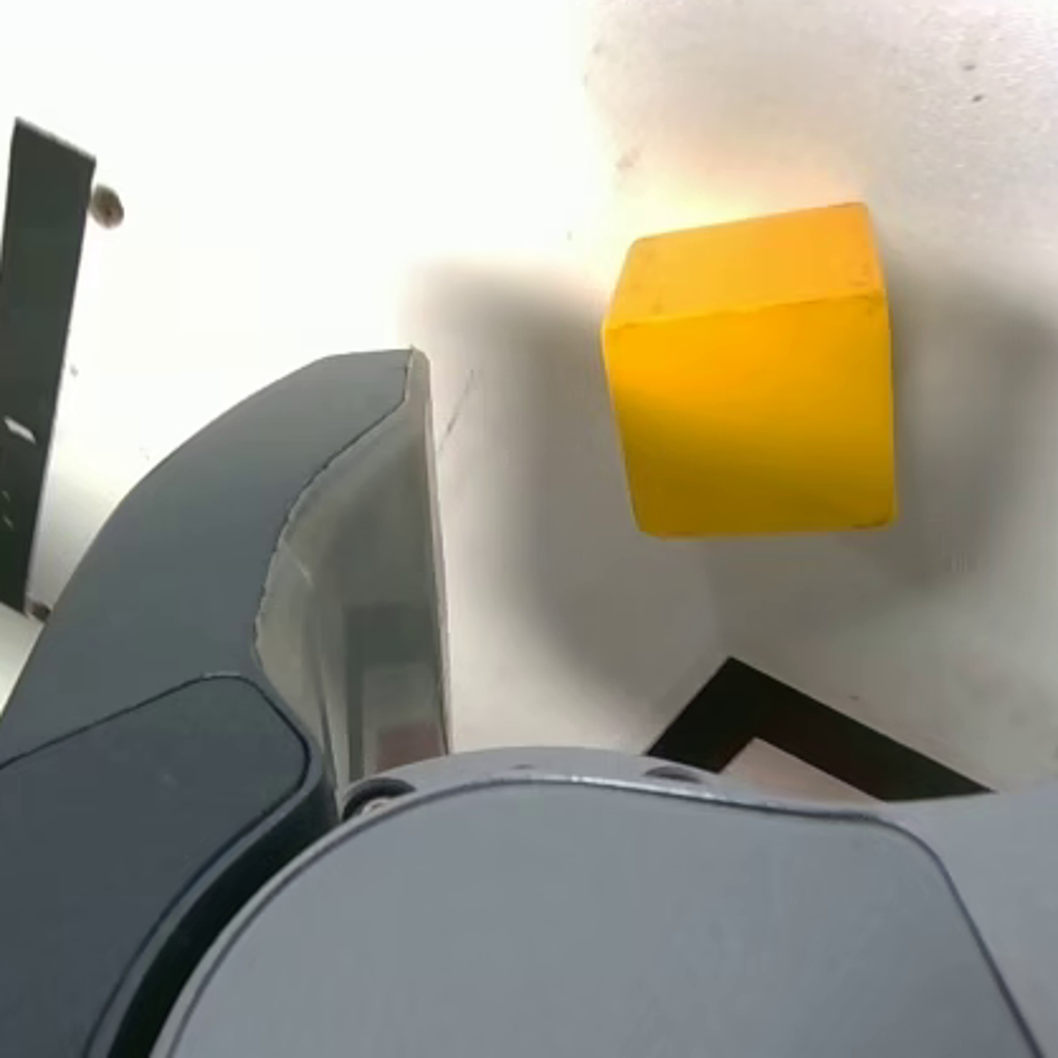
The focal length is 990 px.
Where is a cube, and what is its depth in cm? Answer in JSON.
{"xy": [753, 370], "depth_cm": 14.7}
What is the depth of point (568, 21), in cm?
16.6
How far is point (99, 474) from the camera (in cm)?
25.5
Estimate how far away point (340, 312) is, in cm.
20.9
